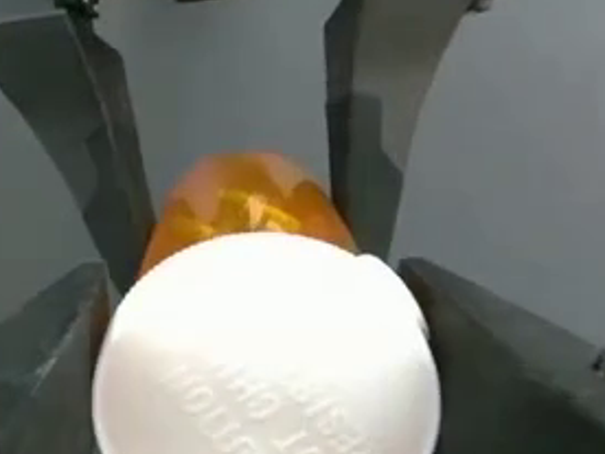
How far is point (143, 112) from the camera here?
0.373 meters

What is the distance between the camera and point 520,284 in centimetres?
35.7

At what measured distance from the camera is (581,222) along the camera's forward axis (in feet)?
1.276

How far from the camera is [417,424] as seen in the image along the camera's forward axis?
0.292ft

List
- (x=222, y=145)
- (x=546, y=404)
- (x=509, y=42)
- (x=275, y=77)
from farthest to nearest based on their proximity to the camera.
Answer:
(x=509, y=42) → (x=275, y=77) → (x=222, y=145) → (x=546, y=404)

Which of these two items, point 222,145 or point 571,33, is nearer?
point 222,145

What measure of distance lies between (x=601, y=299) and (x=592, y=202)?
61 millimetres

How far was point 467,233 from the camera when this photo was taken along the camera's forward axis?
1.209ft

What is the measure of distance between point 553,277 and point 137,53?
24.8 cm

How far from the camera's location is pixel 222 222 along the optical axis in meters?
0.123

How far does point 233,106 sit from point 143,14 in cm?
9.3

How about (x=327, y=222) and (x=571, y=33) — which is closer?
(x=327, y=222)

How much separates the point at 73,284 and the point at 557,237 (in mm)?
326

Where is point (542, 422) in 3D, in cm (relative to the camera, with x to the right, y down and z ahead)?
(2.3, 1.9, 7.6)

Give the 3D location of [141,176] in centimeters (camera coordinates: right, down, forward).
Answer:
(-3.6, -1.1, 15.3)

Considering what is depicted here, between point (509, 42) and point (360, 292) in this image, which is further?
point (509, 42)

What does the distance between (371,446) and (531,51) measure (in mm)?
427

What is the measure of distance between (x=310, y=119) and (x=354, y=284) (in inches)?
12.45

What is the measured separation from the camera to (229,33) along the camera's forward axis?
425 mm

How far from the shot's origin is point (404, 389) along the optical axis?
0.088m

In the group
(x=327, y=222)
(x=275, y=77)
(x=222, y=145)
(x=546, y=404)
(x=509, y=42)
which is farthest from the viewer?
(x=509, y=42)

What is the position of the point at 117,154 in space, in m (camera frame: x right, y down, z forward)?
(-0.037, -0.014, 0.136)

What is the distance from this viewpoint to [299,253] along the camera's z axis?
8.6 centimetres
